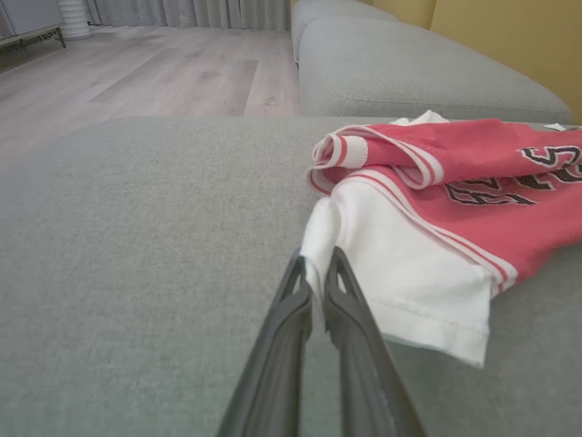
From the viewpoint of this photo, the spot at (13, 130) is 122.1 cm away.
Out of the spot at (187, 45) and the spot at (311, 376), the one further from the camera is the spot at (187, 45).
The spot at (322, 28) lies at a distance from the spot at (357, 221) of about 118.5 cm.
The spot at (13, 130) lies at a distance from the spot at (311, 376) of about 160.5 cm.
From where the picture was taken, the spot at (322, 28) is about 109.1 cm away.
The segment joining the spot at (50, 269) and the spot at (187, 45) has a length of 276.1 cm.
